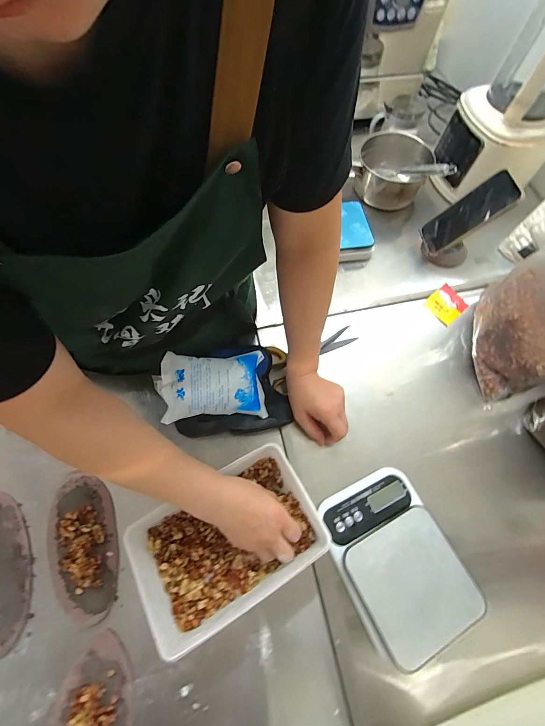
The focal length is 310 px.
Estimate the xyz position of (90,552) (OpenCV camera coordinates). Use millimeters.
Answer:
(-243, 253, 419)

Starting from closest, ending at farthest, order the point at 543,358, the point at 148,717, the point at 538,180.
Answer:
the point at 148,717, the point at 543,358, the point at 538,180

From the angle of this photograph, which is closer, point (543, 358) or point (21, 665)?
point (21, 665)

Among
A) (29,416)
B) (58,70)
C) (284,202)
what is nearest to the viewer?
(58,70)

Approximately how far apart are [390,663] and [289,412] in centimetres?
32.4

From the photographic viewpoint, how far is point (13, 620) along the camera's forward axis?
39.0 cm

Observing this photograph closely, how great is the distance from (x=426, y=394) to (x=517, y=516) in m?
0.214

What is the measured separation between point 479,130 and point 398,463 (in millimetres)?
683

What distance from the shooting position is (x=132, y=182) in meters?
0.200

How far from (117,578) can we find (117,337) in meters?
0.324

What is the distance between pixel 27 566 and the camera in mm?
419

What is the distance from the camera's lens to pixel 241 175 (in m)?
0.233

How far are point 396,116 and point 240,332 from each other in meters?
0.627

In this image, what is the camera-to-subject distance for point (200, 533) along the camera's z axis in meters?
0.422

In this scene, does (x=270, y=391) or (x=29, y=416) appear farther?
(x=270, y=391)

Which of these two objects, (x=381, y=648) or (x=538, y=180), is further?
(x=538, y=180)

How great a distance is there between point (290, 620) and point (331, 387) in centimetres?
31.2

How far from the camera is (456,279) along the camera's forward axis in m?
0.640

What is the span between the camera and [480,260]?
0.669 meters

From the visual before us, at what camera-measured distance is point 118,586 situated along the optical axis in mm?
415

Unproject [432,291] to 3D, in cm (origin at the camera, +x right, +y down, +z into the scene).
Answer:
(31.9, -14.2, 62.5)

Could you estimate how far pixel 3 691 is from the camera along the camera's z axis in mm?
372

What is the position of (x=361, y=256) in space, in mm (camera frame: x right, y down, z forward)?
(185, -223, 656)
